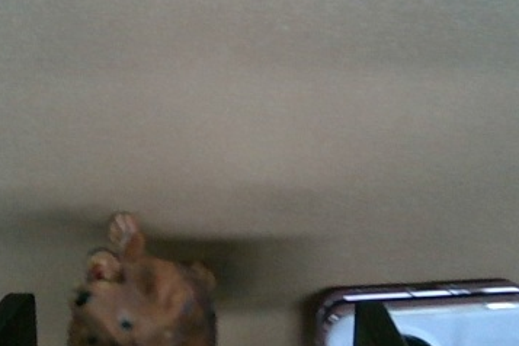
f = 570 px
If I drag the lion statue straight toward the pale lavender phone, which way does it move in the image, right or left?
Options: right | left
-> right
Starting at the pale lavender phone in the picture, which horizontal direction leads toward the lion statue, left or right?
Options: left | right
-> left
